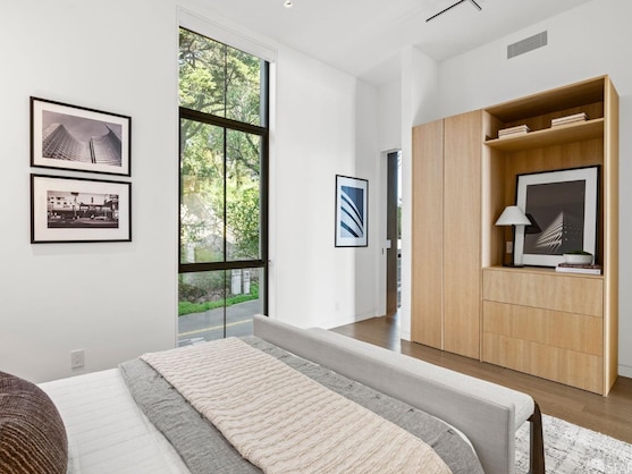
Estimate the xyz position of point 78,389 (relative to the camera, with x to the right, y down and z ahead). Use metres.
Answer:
(-1.03, 0.66, 1.48)

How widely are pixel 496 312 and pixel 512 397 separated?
6.52ft

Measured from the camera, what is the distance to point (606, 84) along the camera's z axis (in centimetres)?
273

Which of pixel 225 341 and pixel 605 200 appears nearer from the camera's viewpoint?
pixel 225 341

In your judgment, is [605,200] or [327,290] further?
[327,290]

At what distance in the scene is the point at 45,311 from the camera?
7.65 feet

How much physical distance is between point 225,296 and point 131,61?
2.20 metres

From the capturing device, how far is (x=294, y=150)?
3.97 metres

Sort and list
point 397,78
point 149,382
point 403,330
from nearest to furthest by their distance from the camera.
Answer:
point 149,382, point 403,330, point 397,78

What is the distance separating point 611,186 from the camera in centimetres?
280

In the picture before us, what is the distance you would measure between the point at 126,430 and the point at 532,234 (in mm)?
3566

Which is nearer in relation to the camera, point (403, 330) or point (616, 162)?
point (616, 162)

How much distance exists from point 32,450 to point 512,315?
335cm

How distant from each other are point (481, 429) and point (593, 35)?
145 inches

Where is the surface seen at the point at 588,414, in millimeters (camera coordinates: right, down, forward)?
(1766, 1156, 2385)

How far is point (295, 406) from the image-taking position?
4.16 feet

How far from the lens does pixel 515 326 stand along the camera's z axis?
10.3 ft

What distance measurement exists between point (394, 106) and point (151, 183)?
11.2ft

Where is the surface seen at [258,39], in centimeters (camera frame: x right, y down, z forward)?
(-60, -203, 358)

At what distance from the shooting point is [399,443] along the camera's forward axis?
106 centimetres

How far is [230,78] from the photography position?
356cm

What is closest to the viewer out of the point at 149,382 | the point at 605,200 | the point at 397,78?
the point at 149,382

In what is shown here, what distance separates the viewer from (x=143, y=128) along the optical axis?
278 cm
